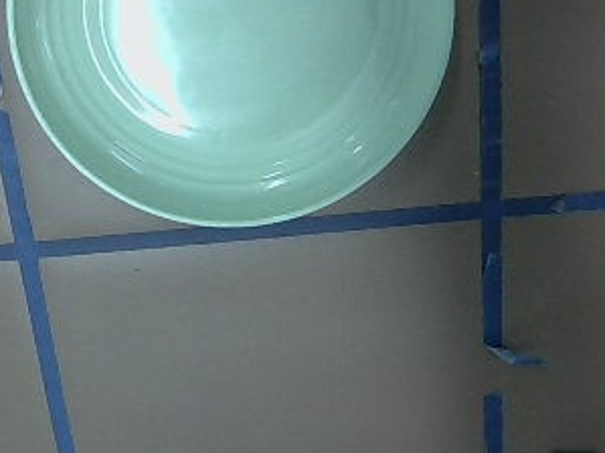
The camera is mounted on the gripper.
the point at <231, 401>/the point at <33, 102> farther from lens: the point at <231, 401>
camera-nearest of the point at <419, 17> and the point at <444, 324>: the point at <419, 17>
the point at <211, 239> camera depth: 48.7 cm
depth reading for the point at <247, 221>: 46.5 cm
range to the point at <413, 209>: 48.6 cm
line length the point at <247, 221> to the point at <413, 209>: 8.6 cm
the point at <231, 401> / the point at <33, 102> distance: 20.6 cm
